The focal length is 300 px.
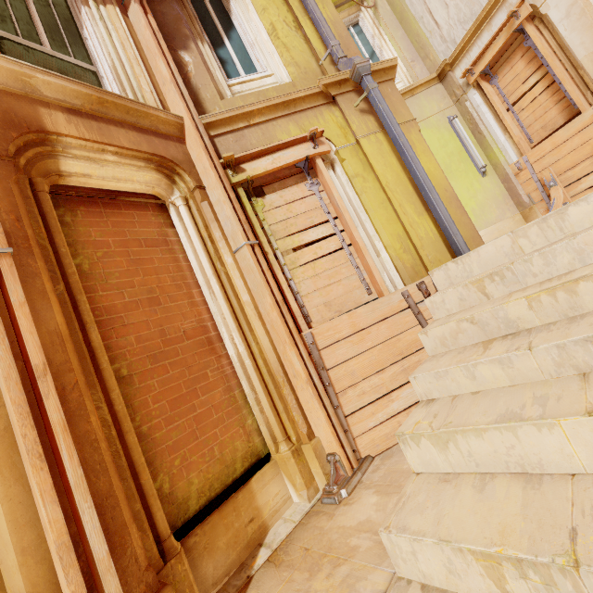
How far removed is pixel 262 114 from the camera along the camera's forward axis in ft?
13.3

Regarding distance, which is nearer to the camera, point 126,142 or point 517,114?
point 126,142

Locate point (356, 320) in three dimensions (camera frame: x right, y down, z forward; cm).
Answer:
(73, 29, 364)

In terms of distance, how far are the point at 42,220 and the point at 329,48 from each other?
14.6 feet

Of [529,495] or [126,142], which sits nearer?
[529,495]

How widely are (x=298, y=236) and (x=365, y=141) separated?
1657mm

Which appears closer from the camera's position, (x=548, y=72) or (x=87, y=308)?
(x=87, y=308)

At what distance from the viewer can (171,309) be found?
10.5ft

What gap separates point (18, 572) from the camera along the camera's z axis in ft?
5.00

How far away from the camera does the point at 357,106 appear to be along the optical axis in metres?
4.19

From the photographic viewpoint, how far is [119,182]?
319 cm

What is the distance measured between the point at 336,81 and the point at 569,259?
366cm

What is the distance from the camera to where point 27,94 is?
2.59m

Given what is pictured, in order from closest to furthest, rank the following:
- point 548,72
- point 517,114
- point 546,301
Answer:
point 546,301 < point 548,72 < point 517,114

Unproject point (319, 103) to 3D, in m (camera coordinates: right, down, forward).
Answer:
(0.33, -2.77, 4.26)

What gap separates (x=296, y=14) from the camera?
4629 millimetres

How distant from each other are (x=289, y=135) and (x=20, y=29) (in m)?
3.25

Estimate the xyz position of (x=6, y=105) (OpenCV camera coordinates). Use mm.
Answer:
(-2392, -1581, 2449)

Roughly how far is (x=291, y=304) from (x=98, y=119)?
2794mm

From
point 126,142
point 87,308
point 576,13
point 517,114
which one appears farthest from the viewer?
point 517,114

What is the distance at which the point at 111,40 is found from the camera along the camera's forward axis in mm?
3893

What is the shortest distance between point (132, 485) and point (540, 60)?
9523 mm

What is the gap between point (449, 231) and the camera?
3.67 m
